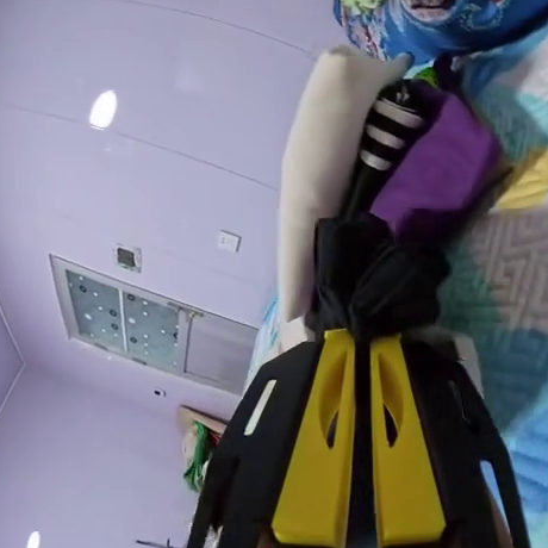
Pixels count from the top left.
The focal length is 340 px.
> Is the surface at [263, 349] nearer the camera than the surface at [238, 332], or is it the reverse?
Closer: the surface at [263, 349]
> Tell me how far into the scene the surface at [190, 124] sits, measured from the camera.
Depth: 1.31 m.
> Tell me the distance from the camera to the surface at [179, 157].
Its depth is about 1.41 m.
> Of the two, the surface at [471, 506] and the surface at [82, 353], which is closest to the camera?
The surface at [471, 506], it seems.
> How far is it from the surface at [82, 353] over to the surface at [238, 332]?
Just about 1.52 m.
